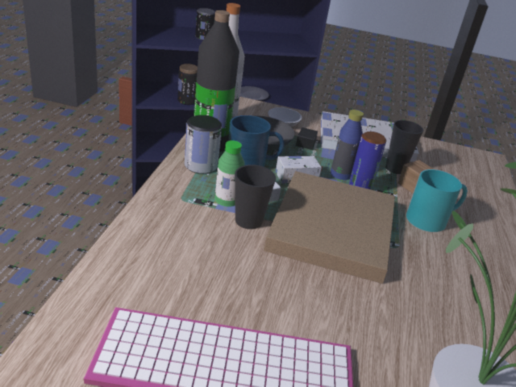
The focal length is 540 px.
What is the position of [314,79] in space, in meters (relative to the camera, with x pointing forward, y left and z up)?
(2.272, -0.237, 0.482)

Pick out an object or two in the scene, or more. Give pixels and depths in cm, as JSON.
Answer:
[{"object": "bowl", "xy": [285, 115], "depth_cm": 145.0}, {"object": "mug", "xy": [253, 141], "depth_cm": 114.8}]

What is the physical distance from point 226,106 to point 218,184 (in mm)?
223

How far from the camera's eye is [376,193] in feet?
3.713

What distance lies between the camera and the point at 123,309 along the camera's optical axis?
0.803m

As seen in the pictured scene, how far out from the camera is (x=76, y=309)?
0.810 metres

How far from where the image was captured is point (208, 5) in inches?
89.11

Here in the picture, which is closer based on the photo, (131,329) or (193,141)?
(131,329)

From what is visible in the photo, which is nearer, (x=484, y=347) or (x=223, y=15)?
(x=484, y=347)

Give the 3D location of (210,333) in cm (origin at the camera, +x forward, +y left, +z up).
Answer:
(78.2, 6.9, -20.4)

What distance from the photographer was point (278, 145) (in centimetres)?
125.7

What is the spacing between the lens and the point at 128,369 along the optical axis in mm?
713

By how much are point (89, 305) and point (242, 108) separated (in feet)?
2.639

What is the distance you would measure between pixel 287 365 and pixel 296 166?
516 mm

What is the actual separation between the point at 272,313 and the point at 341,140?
0.479 metres

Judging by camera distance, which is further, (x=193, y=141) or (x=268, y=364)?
(x=193, y=141)

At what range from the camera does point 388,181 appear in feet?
4.092

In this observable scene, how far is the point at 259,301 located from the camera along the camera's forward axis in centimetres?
87.1
